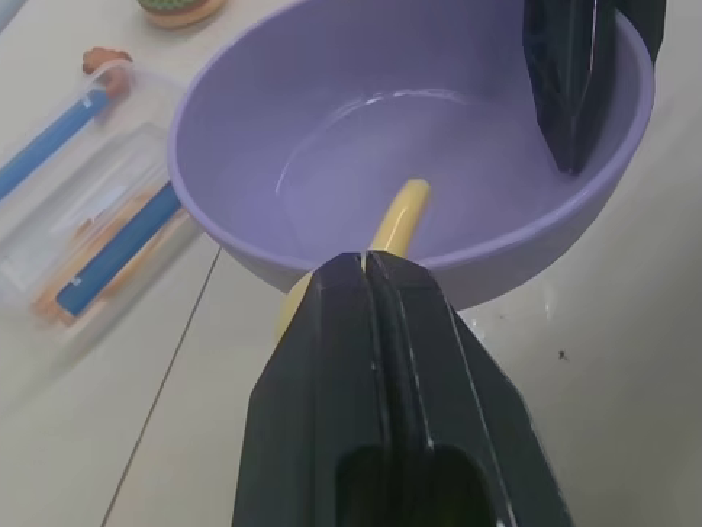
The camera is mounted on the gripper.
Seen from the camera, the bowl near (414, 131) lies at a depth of 21 centimetres.
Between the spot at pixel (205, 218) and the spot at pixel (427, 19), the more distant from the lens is the spot at pixel (427, 19).
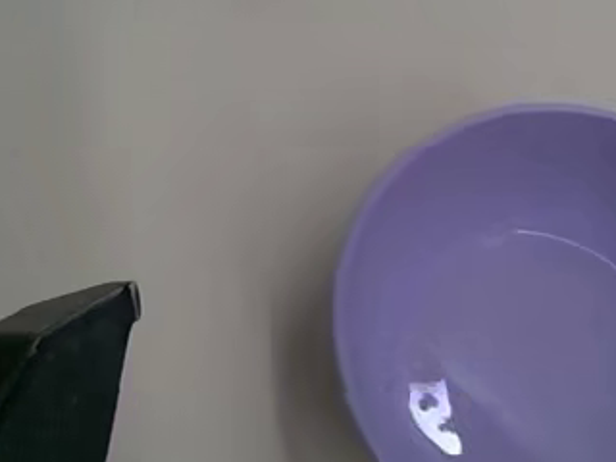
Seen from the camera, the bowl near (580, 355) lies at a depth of 23 centimetres.
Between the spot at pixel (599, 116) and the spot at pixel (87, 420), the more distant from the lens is the spot at pixel (599, 116).
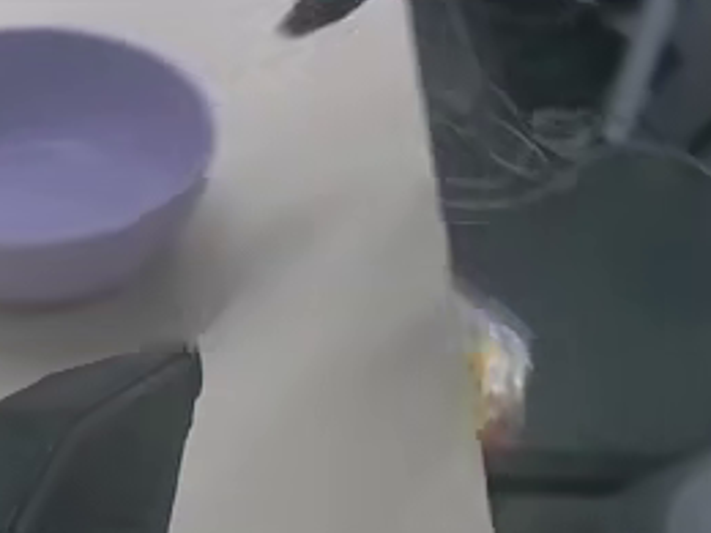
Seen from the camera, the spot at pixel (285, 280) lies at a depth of 45 centimetres.
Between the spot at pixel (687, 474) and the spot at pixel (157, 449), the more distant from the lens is the spot at pixel (687, 474).
